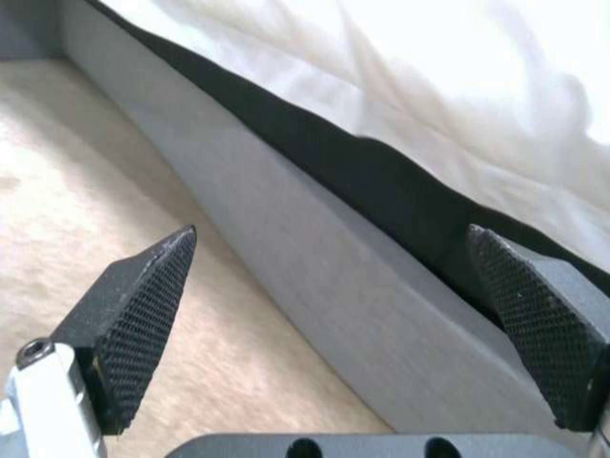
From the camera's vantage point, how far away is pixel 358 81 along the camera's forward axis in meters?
0.334

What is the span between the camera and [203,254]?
551 millimetres

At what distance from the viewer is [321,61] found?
13.40 inches

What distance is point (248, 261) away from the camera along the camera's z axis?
56.3 cm

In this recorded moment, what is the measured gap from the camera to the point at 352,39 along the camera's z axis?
1.038 feet

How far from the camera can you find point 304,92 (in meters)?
0.363

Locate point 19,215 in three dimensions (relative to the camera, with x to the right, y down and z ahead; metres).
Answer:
(-0.431, -0.015, 0.456)

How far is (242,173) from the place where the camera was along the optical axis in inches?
20.11

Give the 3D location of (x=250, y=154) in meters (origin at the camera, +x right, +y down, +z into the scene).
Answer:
(-0.090, -0.088, 0.491)

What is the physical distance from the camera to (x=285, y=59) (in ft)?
1.175

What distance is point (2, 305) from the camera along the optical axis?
0.379 m

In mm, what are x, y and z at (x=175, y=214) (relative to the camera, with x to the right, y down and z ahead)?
(-248, -20, 579)
